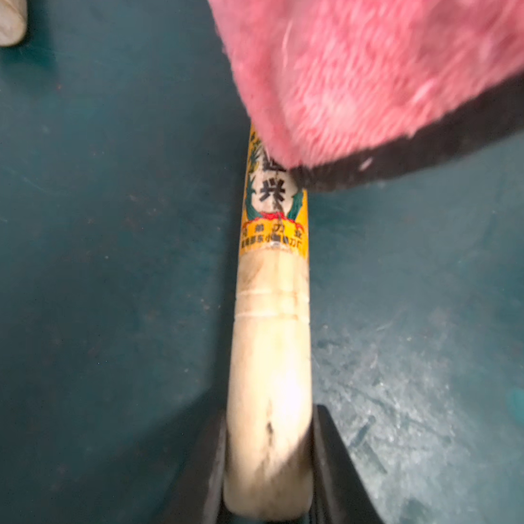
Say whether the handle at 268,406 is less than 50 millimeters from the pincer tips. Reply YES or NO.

YES

